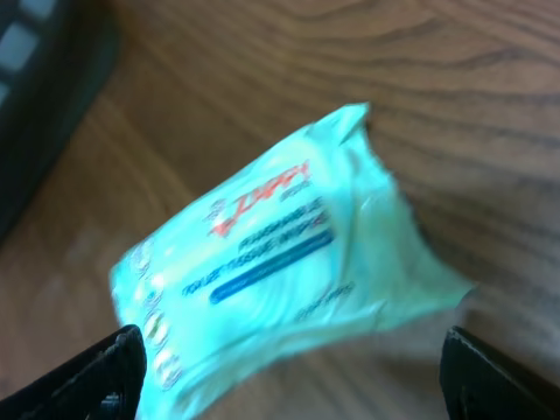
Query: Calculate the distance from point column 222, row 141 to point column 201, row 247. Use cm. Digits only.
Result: 6.4
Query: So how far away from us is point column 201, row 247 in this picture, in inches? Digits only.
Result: 5.6
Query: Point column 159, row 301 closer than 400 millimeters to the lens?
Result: yes
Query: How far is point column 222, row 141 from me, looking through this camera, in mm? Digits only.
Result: 185
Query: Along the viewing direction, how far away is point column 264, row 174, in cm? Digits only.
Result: 14.0
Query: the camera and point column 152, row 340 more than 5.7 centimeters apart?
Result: yes
